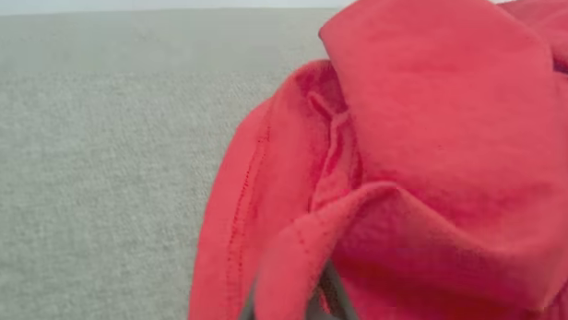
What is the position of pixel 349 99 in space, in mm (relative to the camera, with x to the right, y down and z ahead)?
(27, -25, 192)

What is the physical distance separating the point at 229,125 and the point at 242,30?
12.1 cm

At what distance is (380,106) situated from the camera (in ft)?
0.602

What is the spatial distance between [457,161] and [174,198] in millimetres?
102

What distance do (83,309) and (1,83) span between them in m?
0.143

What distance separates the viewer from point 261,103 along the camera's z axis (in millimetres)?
220

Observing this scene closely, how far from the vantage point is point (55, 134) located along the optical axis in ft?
0.620

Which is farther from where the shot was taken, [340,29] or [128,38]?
[128,38]

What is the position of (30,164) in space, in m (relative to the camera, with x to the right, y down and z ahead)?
(-0.098, 0.002, 0.172)

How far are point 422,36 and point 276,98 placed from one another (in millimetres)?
71

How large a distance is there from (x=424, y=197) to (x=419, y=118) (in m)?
0.041

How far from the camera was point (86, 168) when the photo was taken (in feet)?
0.569

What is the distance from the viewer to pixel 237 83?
0.242 m

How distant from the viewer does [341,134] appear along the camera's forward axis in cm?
20.0

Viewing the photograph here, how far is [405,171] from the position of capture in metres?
0.156

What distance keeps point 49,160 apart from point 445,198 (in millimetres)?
148

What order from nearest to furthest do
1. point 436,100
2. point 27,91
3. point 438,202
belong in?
point 438,202
point 436,100
point 27,91

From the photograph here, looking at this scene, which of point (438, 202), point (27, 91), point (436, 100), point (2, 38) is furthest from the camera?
point (2, 38)

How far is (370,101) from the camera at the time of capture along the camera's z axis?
187 millimetres

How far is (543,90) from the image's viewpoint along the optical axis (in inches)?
6.90

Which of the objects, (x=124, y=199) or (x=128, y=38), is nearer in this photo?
(x=124, y=199)

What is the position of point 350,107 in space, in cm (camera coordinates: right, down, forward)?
(2.7, -2.1, 18.8)

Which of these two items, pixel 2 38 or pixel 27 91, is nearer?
pixel 27 91
